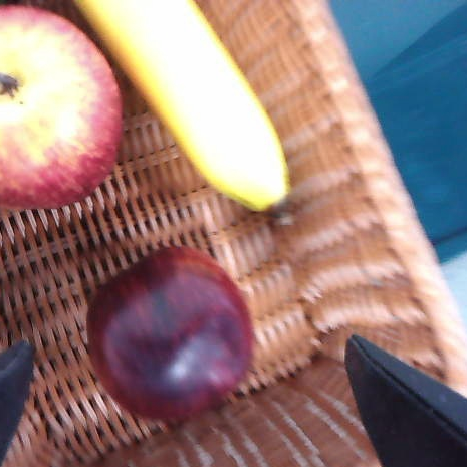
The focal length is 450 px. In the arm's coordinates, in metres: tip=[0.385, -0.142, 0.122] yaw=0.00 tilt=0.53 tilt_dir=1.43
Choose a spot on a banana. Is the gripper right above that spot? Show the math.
Banana: pixel (184, 95)
Where the gripper would land: (189, 346)
Gap right in the picture ≈ 0.000 m
Gap up in the picture ≈ 0.094 m
Picture right, in the arm's axes = (cos(yaw), sin(yaw)) = (cos(0.00), sin(0.00)) = (1.000, 0.000)
Picture up, in the arm's axes = (-sin(yaw), cos(yaw)) = (0.000, 1.000)
Move = gap right × picture right + gap up × picture up = 0.000 × (1.000, 0.000) + 0.094 × (0.000, 1.000) = (0.000, 0.094) m
Target = tip + move = (0.385, -0.142) + (0.000, 0.094) = (0.385, -0.048) m
Length of the move = √(0.000² + 0.094²) = 0.094 m
Lined up (within 0.02 m)? 0.094 ≥ 0.02, so no
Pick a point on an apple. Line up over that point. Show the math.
Apple: pixel (15, 103)
Where the gripper would land: (189, 346)
Gap right in the picture ≈ -0.054 m
Gap up in the picture ≈ 0.075 m
Picture right, in the arm's axes = (cos(yaw), sin(yaw)) = (cos(0.00), sin(0.00)) = (1.000, 0.000)
Picture up, in the arm's axes = (-sin(yaw), cos(yaw)) = (0.000, 1.000)
Move = gap right × picture right + gap up × picture up = -0.054 × (1.000, 0.000) + 0.075 × (0.000, 1.000) = (-0.054, 0.075) m
Target = tip + move = (0.385, -0.142) + (-0.054, 0.075) = (0.331, -0.067) m
Length of the move = √((-0.054)² + 0.075²) = 0.092 m
Lined up before moving (within 0.02 m)? 0.092 ≥ 0.02, so no
